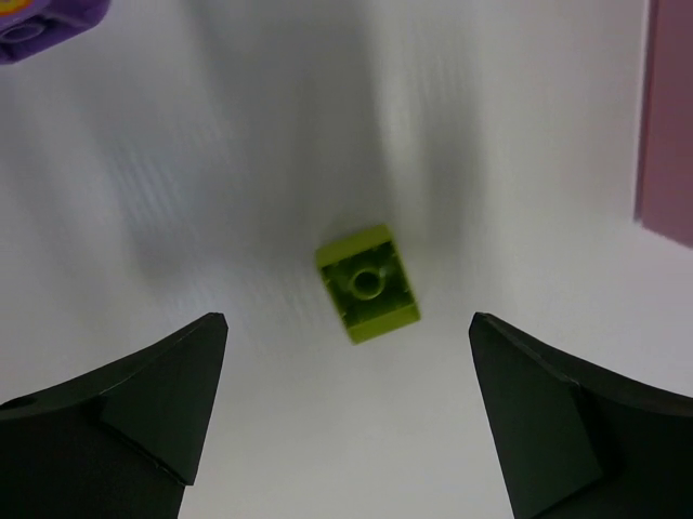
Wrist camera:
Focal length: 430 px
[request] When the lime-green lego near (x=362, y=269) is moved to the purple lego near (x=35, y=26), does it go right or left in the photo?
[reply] left
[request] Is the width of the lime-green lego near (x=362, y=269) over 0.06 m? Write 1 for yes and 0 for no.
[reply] 0
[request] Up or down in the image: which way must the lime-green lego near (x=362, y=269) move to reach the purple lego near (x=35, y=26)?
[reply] up
